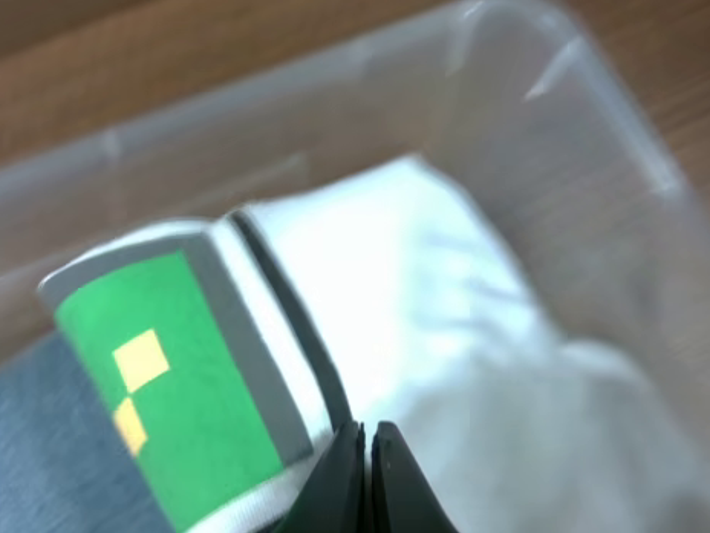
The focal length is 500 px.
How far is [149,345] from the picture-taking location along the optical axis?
10.8 cm

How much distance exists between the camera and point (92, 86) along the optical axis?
302 millimetres

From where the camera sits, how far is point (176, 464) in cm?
10.1

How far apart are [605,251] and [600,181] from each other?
4.7 centimetres

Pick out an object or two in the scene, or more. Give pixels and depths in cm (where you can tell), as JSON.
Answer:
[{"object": "container wall", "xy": [602, 132], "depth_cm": 31.5}, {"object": "white cloth", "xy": [464, 314]}]

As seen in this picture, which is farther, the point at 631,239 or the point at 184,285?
the point at 631,239

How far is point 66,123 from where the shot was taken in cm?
29.5

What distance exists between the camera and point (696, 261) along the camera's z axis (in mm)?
293

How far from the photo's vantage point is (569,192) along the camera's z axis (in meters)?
0.301

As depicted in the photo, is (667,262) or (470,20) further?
(667,262)

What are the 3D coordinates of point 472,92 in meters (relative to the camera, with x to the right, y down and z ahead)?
(0.047, -0.069, 0.196)

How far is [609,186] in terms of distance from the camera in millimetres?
304

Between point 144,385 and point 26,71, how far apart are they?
0.286 metres

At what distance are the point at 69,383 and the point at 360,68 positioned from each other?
130mm

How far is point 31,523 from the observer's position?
0.132 meters

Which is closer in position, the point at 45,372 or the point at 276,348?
the point at 276,348

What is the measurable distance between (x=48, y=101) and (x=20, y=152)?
35mm

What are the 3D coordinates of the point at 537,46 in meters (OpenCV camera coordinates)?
(0.064, -0.077, 0.172)
